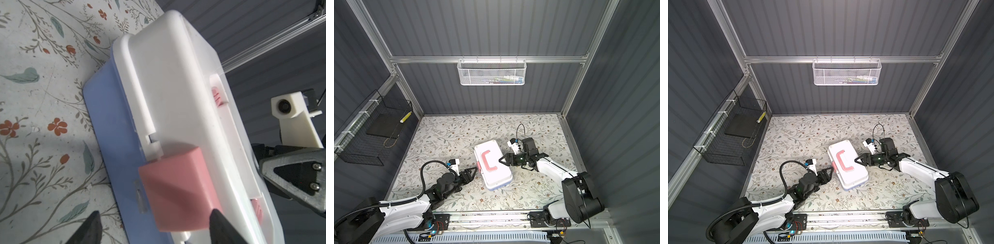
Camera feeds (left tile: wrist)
**Please state the horizontal and vertical adjustment that aligns the gripper's axis with the pink latch @ <174, 190>.**
Right: 1.4 cm; up: 0.0 cm

**I need the approach-axis distance from the fingertips to the pink latch @ <174, 190>.**
About 2.1 cm

